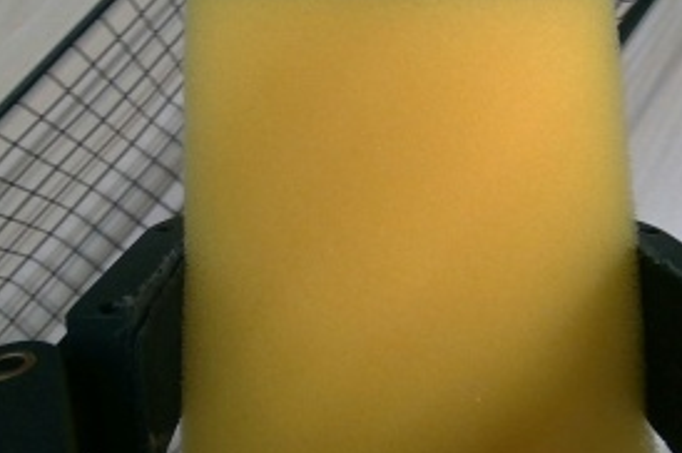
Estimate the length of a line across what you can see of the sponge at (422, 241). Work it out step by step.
Actual size ≈ 6.5 cm
Opposite edges: (185, 241), (633, 241)
Size in pixels = 633 - 185 = 448 px
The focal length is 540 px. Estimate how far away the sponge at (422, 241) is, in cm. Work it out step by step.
Distance from the camera = focal length · actual size / size in pixels = 540 · 6.5 / 448 = 7.8 cm
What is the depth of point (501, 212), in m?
0.077
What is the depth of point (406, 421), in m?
0.074
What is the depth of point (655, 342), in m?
0.076
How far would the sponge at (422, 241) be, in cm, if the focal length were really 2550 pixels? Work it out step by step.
Distance from the camera = focal length · actual size / size in pixels = 2550 · 6.5 / 448 = 37.0 cm
